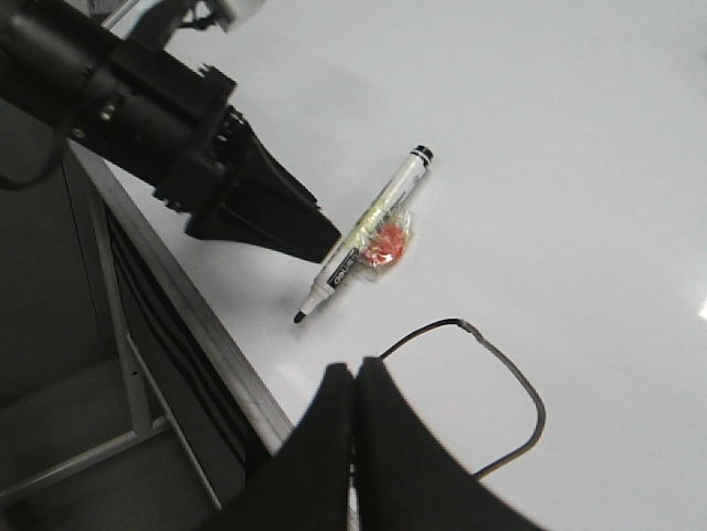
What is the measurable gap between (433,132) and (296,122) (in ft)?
0.392

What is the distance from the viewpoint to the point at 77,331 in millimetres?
1168

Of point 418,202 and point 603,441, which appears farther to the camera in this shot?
point 418,202

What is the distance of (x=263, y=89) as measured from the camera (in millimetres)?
471

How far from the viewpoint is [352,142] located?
403mm

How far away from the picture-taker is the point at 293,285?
370mm

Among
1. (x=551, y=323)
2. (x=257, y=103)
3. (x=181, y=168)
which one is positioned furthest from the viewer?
(x=257, y=103)

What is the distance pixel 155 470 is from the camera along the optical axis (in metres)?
1.158

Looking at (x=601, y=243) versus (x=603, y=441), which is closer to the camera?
(x=603, y=441)

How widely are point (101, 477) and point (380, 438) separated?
1.308 m

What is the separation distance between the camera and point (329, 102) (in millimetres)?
431

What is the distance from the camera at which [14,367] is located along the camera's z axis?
45.79 inches

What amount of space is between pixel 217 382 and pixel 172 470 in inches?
35.30

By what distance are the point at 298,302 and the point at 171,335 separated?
0.313 m

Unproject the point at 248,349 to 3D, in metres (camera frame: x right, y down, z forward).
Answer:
(-0.074, 0.064, 0.363)

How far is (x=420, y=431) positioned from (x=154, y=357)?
0.748 metres

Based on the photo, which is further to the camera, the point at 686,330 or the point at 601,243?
the point at 601,243

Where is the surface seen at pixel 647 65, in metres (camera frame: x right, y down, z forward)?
(0.178, -0.115, 0.335)

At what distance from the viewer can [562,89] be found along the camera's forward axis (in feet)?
1.155

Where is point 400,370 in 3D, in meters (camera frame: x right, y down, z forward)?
(0.025, 0.068, 0.317)

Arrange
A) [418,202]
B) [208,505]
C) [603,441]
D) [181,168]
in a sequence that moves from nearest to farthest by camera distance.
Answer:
[181,168]
[603,441]
[418,202]
[208,505]

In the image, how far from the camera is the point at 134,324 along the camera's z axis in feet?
2.626

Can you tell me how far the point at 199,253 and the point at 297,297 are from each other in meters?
0.103
